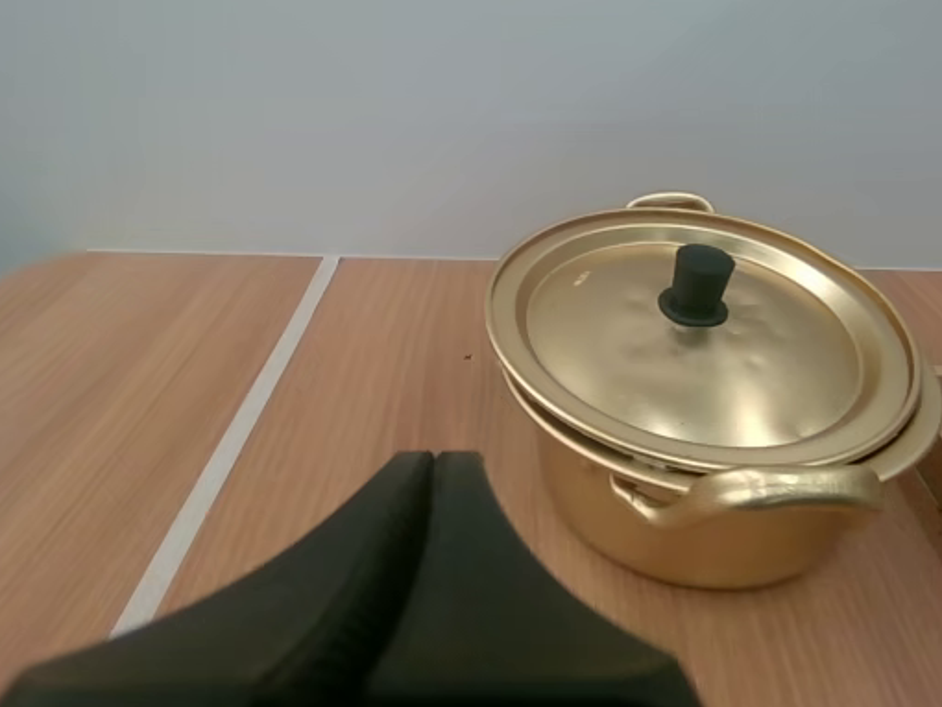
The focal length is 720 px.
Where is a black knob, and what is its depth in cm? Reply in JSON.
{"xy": [699, 283], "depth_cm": 27.1}
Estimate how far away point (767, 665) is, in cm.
24.1
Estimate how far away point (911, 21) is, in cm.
40.8
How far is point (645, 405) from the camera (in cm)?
24.9
